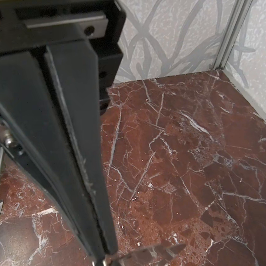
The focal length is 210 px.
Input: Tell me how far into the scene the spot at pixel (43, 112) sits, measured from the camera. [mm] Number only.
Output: 74
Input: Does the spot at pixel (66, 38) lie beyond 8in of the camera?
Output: No.
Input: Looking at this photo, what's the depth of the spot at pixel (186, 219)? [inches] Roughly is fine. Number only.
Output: 17
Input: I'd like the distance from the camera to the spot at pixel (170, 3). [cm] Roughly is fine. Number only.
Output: 67
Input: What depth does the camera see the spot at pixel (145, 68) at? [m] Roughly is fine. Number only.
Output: 0.80
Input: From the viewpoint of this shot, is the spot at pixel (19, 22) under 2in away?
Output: No.
